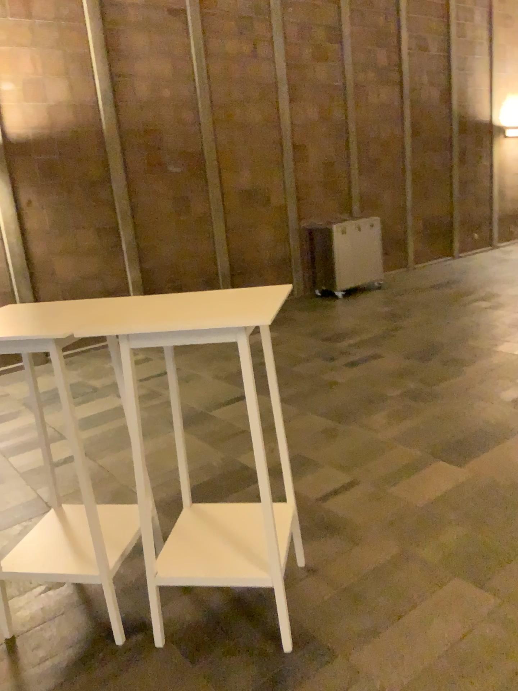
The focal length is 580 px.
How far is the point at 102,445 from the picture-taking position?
371 centimetres

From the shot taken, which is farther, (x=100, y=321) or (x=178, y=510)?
(x=178, y=510)

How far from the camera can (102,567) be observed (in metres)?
2.03

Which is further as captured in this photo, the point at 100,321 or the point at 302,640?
the point at 302,640

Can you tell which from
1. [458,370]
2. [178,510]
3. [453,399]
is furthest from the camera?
[458,370]

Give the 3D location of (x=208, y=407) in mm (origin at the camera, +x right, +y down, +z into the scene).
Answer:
(-392, 481, 4328)

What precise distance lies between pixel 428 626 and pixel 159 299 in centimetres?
150

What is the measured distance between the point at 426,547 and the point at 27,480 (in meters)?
2.25

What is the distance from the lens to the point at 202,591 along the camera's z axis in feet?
7.73

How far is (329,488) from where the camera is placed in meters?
3.00

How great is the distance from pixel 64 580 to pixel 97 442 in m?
1.58

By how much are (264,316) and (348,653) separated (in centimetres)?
117

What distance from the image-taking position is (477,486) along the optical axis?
2.87 m

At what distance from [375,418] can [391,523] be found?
1240 mm

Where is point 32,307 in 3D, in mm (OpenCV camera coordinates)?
(-842, -132, 2135)

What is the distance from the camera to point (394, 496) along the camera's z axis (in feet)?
9.37

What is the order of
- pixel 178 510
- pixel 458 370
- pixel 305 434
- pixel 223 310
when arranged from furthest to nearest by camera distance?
pixel 458 370, pixel 305 434, pixel 178 510, pixel 223 310

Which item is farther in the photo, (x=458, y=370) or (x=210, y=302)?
(x=458, y=370)

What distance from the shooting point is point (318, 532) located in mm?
2627

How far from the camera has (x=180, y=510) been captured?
2686 mm

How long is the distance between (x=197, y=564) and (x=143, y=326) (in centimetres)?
86

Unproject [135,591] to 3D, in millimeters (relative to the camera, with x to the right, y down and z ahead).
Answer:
(-494, 977, 2279)

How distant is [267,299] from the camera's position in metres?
1.90
